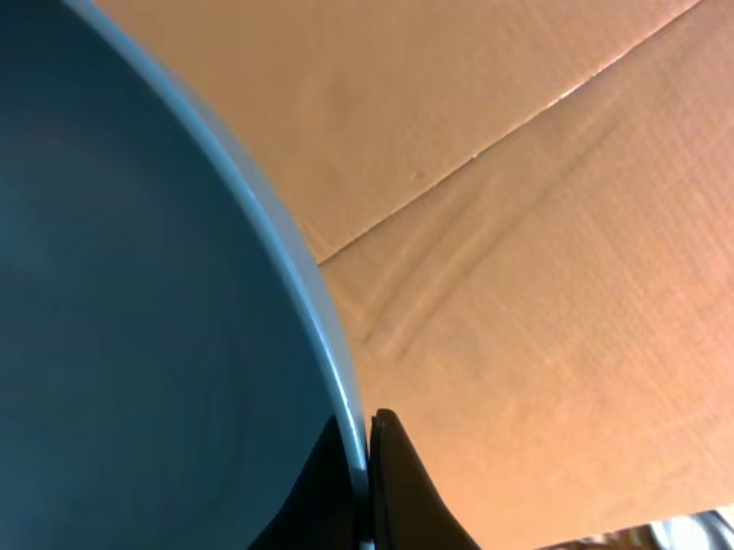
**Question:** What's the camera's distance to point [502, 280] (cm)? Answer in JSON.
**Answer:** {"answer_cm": 36.6}

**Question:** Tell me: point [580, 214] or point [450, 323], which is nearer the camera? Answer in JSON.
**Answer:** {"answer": "point [580, 214]"}

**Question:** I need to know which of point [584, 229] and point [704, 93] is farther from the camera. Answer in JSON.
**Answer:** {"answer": "point [584, 229]"}

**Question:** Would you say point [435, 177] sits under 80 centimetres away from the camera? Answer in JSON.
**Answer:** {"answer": true}

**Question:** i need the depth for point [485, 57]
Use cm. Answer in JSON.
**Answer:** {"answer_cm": 28.7}

